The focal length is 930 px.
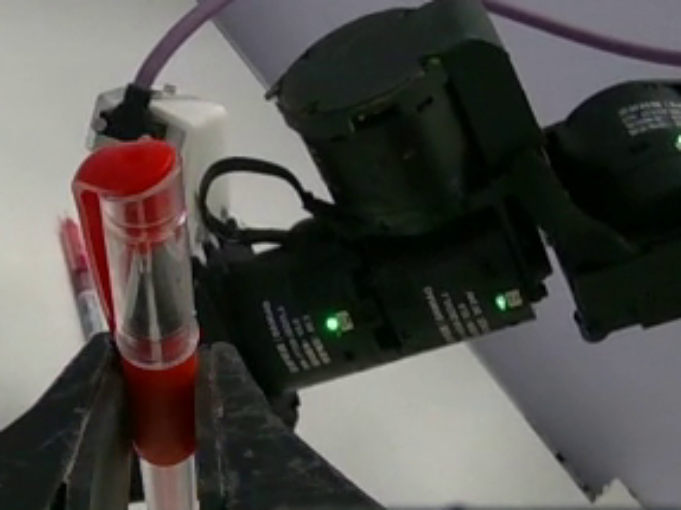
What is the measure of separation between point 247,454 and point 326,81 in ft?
0.679

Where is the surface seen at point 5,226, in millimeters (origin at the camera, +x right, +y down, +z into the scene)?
(-189, -16, 504)

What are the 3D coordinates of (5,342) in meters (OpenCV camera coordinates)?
(-0.169, 0.044, 0.450)

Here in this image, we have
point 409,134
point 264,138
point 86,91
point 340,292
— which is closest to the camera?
point 409,134

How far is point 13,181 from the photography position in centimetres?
53.3

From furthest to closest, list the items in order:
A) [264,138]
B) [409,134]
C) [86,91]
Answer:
1. [264,138]
2. [86,91]
3. [409,134]

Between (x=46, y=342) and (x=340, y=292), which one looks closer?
(x=340, y=292)

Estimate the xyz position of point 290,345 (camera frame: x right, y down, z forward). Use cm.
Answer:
(-1.9, 3.2, 33.3)

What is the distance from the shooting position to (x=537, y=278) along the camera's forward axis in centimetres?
32.0

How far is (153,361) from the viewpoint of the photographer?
0.389 feet

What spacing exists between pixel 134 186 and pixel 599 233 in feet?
0.745

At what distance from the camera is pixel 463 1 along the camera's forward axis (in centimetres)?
29.6

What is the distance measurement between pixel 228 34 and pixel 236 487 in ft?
3.003

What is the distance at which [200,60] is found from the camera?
0.818 metres

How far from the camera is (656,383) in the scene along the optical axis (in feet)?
2.699

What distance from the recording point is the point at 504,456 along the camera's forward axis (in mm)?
745

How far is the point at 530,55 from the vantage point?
2.714 ft

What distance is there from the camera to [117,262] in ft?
0.338

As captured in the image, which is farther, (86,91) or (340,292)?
(86,91)

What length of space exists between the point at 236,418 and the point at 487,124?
0.657 ft

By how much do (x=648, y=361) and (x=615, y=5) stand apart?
0.967 feet

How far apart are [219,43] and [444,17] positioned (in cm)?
61.3
